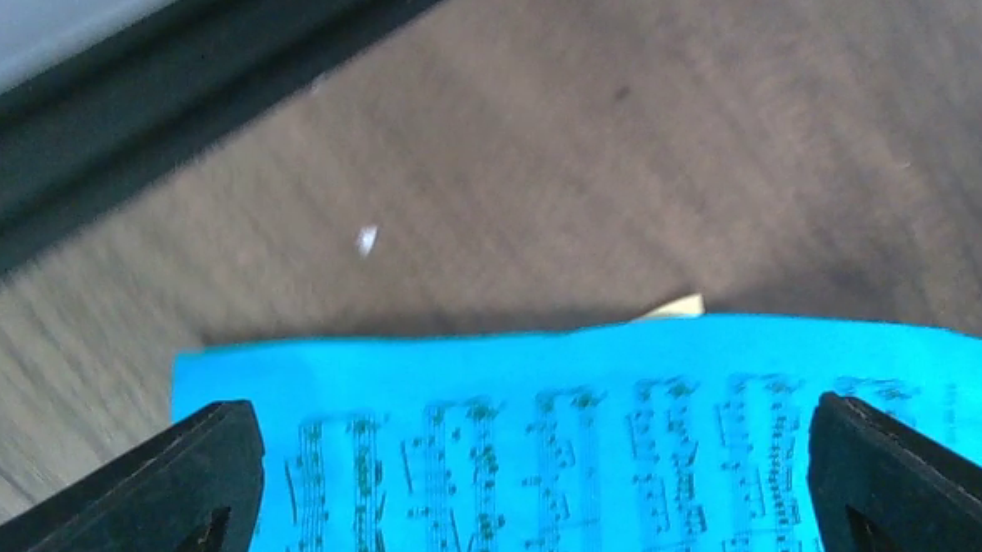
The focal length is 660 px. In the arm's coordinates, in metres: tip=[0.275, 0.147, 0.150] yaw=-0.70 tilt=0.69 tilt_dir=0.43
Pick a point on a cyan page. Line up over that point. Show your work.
Cyan page: at (627, 459)
Where the gripper would land: (405, 373)
Offset right in the picture ~ 0.083 m
Offset up in the picture ~ -0.035 m
Picture right, in the arm's axes = (cos(yaw), sin(yaw)) = (cos(-0.70), sin(-0.70)) = (0.765, -0.644)
Picture up, in the arm's axes = (-sin(yaw), cos(yaw)) = (0.644, 0.765)
Move = offset right * picture right + offset up * picture up = 0.083 * (0.765, -0.644) + (-0.035) * (0.644, 0.765) = (0.041, -0.080) m
New position = tip + move = (0.275, 0.147) + (0.041, -0.080) = (0.316, 0.067) m
Distance to move = sqrt(0.041**2 + (-0.080)**2) = 0.090 m
Lined up before moving (within 0.02 m)? 0.090 >= 0.02, so no
